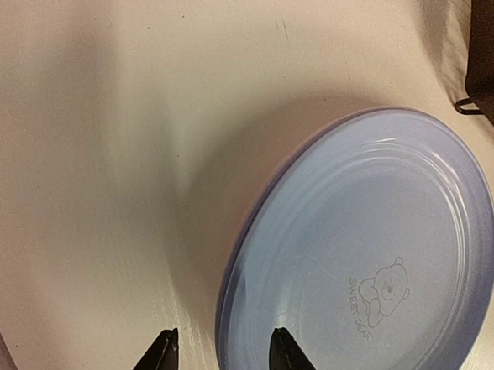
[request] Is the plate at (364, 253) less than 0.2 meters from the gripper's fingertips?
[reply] yes
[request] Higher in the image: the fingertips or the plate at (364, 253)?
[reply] the plate at (364, 253)
